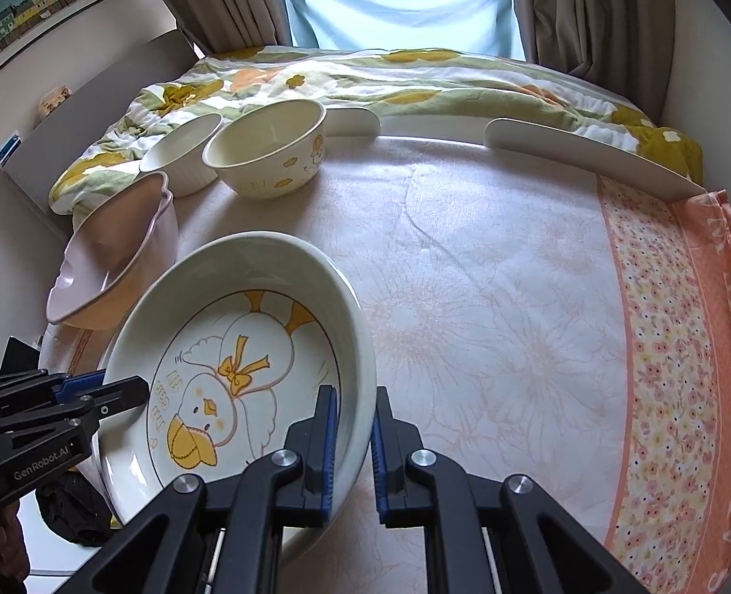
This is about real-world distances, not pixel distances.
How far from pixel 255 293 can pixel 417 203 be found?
0.142 metres

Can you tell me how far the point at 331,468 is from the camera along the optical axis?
0.075m

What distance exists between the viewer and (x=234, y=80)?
0.941 metres

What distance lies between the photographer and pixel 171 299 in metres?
0.170

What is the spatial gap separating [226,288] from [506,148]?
0.267 m

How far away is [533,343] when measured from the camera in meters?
0.168

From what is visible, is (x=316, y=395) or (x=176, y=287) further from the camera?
(x=176, y=287)

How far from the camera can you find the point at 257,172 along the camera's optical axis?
217 millimetres

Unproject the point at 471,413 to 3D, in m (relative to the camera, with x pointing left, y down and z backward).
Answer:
(-0.057, 0.061, -0.154)

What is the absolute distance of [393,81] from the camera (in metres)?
0.771

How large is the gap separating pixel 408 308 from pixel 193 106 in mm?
1111

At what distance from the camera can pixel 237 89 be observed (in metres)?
0.906

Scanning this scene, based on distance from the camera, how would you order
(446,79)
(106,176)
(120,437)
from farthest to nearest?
(446,79) → (106,176) → (120,437)

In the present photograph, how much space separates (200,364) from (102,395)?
6.4 centimetres

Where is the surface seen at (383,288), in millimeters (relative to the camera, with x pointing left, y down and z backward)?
(-12, -5, -203)

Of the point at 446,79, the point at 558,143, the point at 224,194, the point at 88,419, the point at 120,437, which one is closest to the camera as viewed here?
the point at 88,419

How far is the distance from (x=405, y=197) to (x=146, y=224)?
0.835 ft

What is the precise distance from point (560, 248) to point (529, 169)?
0.089m

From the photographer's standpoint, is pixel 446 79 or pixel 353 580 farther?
pixel 446 79

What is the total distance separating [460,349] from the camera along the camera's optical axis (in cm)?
17.4

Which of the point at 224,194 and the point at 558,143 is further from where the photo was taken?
the point at 224,194

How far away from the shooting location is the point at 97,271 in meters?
0.249

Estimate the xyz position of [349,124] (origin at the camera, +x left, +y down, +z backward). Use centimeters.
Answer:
(1.4, -17.4, -28.7)
